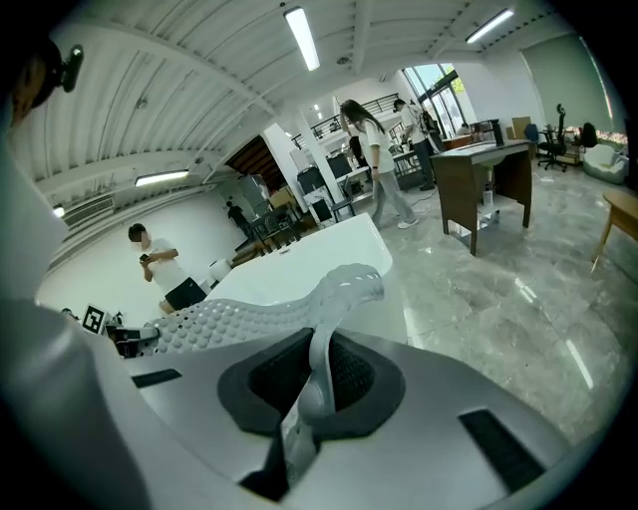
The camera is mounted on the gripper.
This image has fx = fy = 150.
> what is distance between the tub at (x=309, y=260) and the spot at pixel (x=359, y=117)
1.53 m
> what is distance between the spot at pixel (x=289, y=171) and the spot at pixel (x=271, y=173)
1.13 m
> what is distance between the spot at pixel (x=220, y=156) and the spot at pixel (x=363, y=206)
3.65 m
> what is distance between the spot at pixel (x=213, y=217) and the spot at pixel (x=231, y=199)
0.83 m
